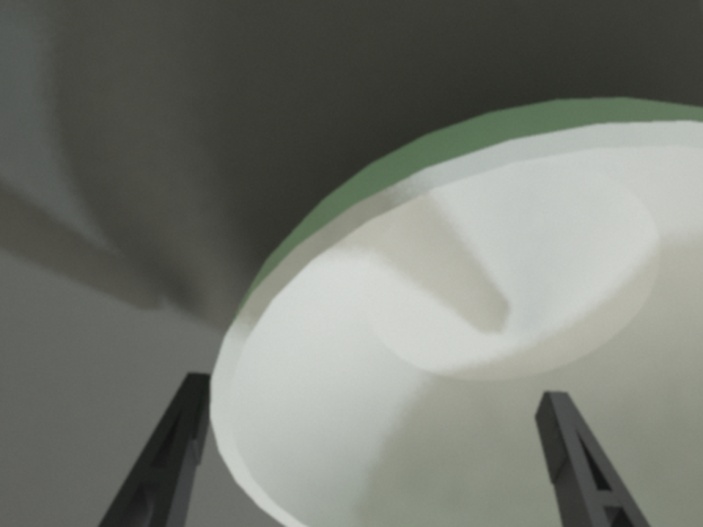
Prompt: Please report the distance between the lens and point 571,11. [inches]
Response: 4.0

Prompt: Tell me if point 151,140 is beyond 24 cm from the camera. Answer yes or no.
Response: No.

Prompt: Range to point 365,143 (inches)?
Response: 4.5

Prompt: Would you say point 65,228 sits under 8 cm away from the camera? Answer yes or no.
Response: No.

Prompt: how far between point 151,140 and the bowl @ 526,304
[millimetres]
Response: 80

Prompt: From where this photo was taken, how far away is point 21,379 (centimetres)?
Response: 15.3

